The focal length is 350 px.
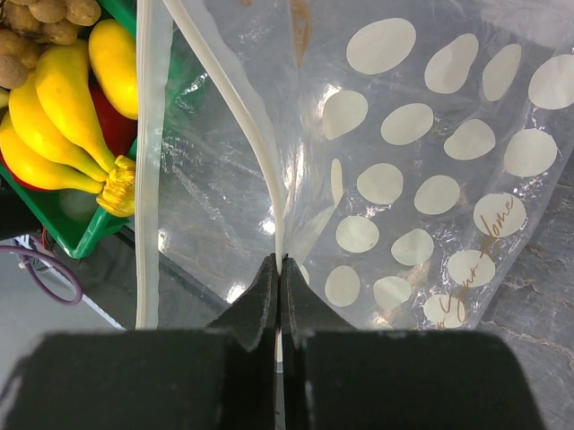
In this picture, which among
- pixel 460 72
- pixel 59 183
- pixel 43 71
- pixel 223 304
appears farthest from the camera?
pixel 223 304

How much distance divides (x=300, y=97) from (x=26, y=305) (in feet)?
1.803

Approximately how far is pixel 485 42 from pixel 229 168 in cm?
22.9

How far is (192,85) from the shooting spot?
0.321 metres

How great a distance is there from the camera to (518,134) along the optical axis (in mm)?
241

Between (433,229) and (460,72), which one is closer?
(460,72)

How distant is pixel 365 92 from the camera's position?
274 mm

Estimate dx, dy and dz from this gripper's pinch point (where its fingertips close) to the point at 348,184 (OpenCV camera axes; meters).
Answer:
(0.054, -0.047, 0.142)

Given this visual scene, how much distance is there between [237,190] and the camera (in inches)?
13.58

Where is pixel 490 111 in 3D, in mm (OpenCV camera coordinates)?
(144, -74, 245)

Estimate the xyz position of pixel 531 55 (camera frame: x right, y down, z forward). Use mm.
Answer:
(161, -106, 227)

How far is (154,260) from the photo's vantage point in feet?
1.334

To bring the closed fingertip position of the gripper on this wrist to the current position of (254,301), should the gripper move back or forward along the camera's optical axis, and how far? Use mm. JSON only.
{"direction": "back", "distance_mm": 54}

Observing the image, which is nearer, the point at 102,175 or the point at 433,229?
the point at 433,229

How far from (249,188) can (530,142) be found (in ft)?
0.747

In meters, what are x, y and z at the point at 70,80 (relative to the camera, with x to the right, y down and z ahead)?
(-0.168, -0.106, 0.271)

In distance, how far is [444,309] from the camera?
282 mm

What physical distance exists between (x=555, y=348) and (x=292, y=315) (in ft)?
0.927

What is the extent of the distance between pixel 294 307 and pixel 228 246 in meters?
0.282

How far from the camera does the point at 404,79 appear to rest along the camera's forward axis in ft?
0.852

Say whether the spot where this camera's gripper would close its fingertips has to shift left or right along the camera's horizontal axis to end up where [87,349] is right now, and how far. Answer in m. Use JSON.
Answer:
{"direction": "left", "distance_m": 0.017}

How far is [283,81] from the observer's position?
0.980 ft

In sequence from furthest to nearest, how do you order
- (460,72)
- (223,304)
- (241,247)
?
(223,304) → (241,247) → (460,72)

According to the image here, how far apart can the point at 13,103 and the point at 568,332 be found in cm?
46.9

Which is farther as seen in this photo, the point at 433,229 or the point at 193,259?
the point at 193,259

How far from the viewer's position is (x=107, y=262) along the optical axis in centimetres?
44.4

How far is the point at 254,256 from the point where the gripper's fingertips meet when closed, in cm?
20.9
